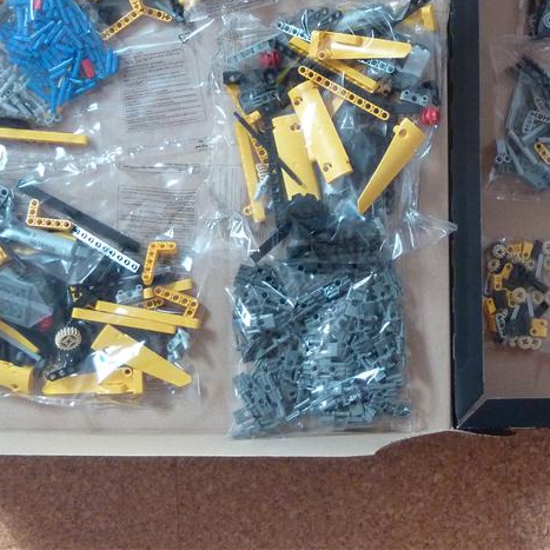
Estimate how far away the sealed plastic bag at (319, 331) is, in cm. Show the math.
Endpoints: (313, 198), (313, 430)
True size ≈ 19.8 cm
Size in the image = 430 - 198 = 232 px
Focal length ≈ 1390 px
Depth = focal length · true size / size in the image = 1390 · 19.8 / 232 = 118.6 cm
